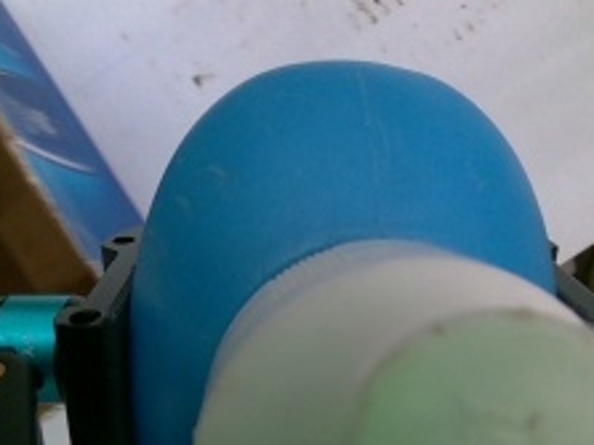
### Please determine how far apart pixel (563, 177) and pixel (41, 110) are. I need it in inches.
About 14.0 inches.

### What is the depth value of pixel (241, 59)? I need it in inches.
It's 16.1 inches away.

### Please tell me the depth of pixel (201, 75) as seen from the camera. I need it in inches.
Pixel (201, 75) sits about 16.0 inches away.

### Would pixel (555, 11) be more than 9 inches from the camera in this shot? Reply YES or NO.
YES

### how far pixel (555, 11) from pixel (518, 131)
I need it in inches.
approx 3.4 inches

